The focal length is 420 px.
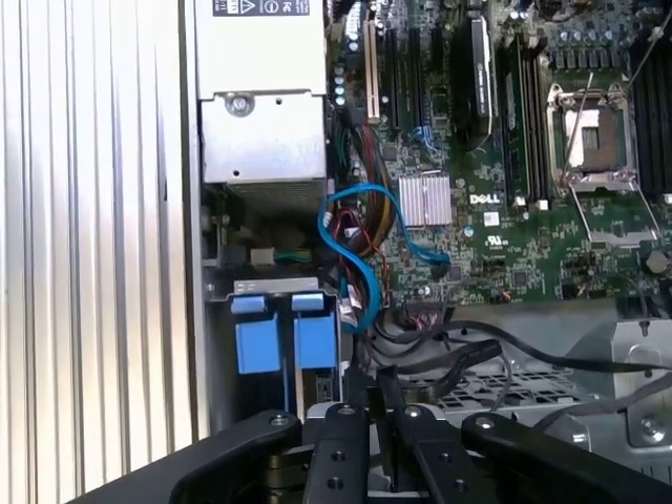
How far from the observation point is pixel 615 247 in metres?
0.367

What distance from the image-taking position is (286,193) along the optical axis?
0.793 feet

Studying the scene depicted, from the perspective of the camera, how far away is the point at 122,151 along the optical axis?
36.5cm

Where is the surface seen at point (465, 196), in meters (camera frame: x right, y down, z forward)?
(0.114, -0.053, 0.362)

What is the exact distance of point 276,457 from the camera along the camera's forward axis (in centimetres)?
10.7

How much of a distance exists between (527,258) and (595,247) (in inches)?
2.51

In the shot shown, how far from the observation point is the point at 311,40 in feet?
0.700

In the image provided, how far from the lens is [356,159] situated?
0.341 metres

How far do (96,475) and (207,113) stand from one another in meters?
0.324

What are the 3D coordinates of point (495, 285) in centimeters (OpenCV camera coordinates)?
(13.7, 2.4, 35.6)

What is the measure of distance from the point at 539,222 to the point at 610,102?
12.7cm

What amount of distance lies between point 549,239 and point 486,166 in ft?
0.282

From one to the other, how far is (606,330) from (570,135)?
176 millimetres

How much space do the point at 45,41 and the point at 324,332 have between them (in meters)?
0.374

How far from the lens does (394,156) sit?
0.357 meters

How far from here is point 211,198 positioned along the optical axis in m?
0.226

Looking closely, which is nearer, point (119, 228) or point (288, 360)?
point (288, 360)

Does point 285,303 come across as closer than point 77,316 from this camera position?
Yes

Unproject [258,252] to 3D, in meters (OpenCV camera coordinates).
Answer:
(-0.049, -0.003, 0.266)

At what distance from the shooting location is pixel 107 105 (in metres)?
0.366

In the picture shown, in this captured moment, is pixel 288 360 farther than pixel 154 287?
No
